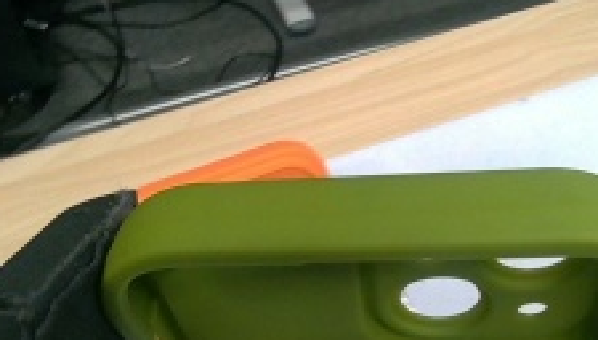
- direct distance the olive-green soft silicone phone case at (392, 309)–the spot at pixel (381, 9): 1.47 metres
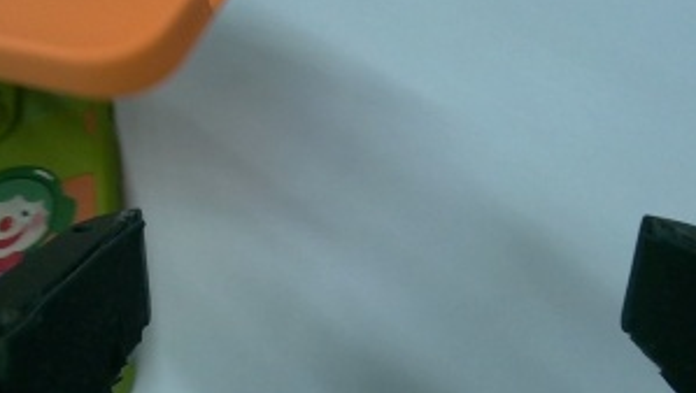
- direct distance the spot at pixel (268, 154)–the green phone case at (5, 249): 0.10 metres
